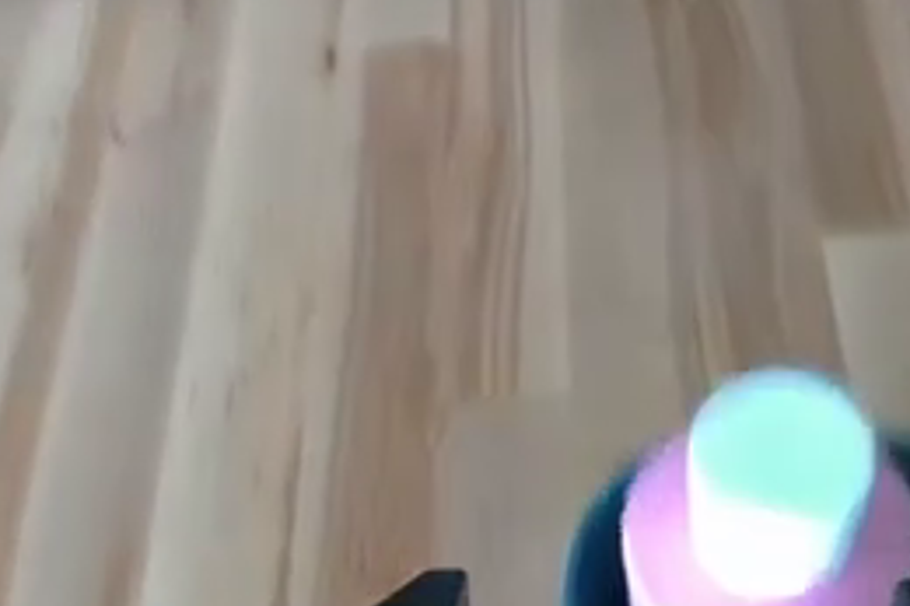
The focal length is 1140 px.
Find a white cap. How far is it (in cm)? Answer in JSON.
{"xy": [778, 446], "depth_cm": 16.5}
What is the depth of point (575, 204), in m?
0.41
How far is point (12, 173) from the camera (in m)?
0.44
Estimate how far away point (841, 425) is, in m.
0.17
